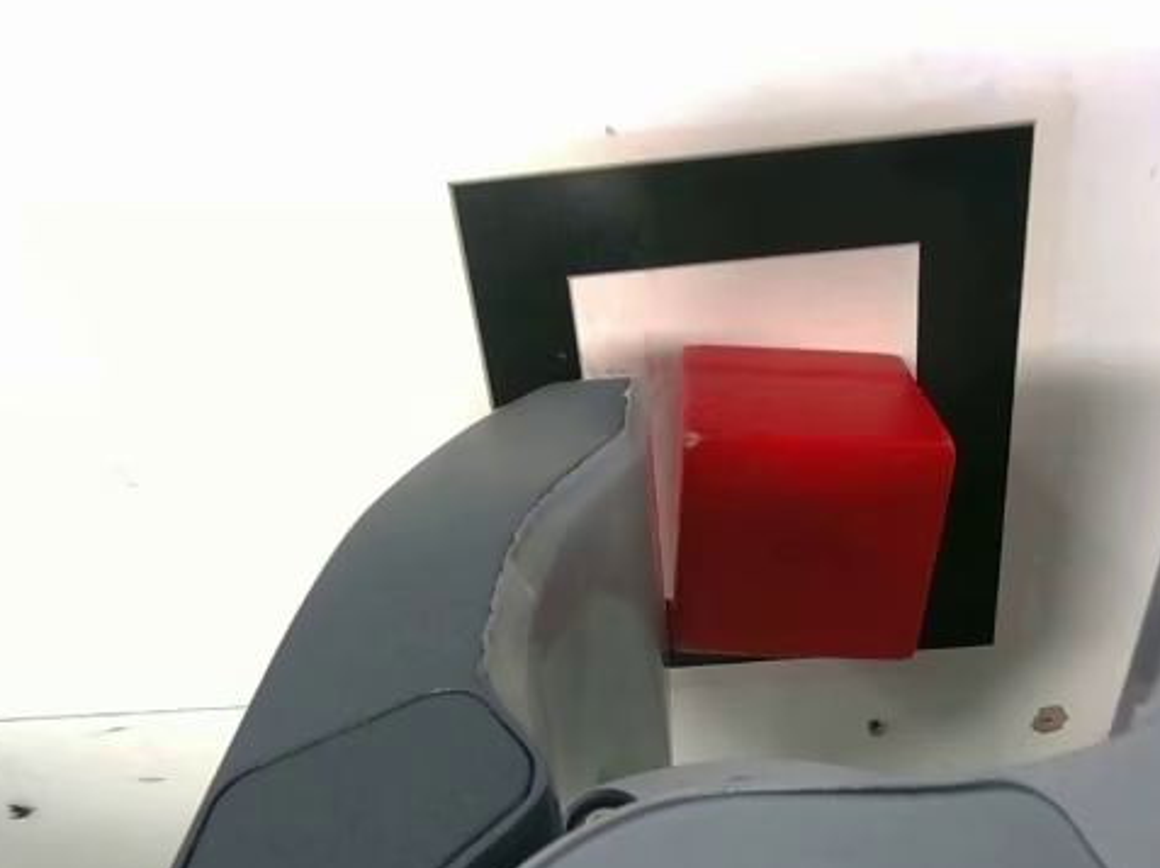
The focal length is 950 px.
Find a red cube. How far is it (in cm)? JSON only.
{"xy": [815, 455], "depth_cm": 14.2}
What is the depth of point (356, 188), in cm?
16.3
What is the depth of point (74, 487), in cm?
19.2
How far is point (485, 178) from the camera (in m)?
0.162
